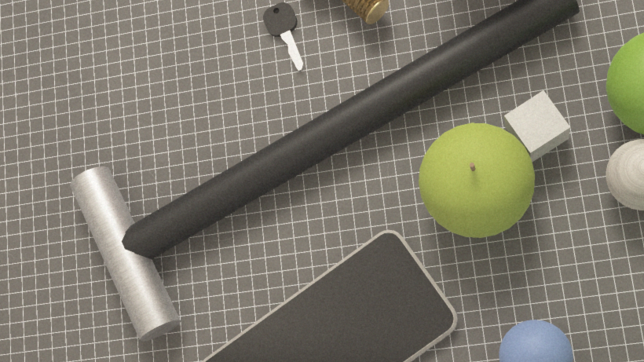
The cube near 537,126 has a depth from the camera of 20.9 inches.
Point 115,208 has a depth from the camera of 22.9 inches.
Point 101,328 has a depth from the camera of 23.3 inches.
